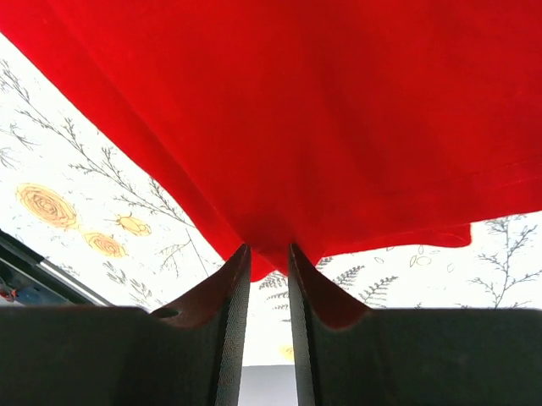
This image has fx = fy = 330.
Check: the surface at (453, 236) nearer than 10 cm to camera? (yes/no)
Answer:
No
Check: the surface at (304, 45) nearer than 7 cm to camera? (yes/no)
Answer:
No
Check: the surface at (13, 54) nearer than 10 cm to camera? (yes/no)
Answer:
No
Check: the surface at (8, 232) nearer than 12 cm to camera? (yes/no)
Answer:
No
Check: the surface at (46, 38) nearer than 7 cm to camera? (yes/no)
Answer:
No
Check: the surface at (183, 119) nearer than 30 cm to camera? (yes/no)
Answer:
Yes
